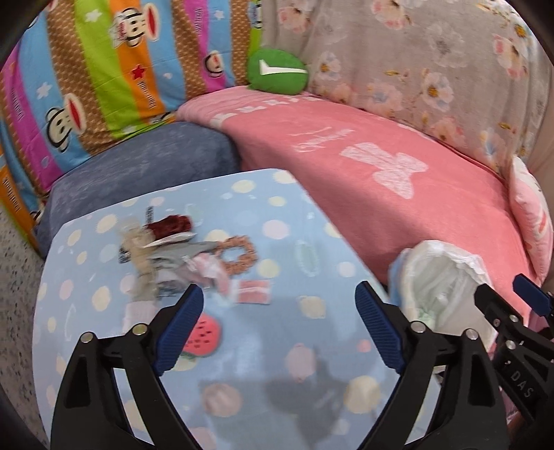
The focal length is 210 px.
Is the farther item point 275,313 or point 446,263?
point 446,263

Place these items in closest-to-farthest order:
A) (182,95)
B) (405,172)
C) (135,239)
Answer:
(135,239) < (405,172) < (182,95)

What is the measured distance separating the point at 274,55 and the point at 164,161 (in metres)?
0.91

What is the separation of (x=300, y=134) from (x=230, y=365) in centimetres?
59.1

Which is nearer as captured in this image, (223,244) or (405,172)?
(223,244)

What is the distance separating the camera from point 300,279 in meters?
0.31

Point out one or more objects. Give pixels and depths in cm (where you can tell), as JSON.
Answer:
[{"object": "dark red scrunchie", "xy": [173, 224], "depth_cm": 31.7}, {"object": "blue-grey cushion", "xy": [145, 166], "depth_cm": 56.5}, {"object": "striped monkey-print cover", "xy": [87, 87]}, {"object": "blue dotted table", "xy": [277, 350], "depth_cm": 23.6}, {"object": "orange scrunchie", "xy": [239, 254], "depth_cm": 33.6}]

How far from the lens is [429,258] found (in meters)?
0.34

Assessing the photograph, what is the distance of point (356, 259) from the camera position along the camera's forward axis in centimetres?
34.5

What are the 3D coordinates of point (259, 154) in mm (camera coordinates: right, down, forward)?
(-56, -214, 629)

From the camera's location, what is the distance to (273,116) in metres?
0.71

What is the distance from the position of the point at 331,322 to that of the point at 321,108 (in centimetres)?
88.7

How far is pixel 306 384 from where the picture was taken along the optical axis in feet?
0.67

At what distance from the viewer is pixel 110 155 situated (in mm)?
638

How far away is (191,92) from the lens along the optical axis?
83.3 cm

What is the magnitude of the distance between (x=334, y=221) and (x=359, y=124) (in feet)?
1.57

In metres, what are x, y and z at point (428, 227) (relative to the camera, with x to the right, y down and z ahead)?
(0.312, 0.006, 0.360)

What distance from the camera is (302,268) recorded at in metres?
0.33
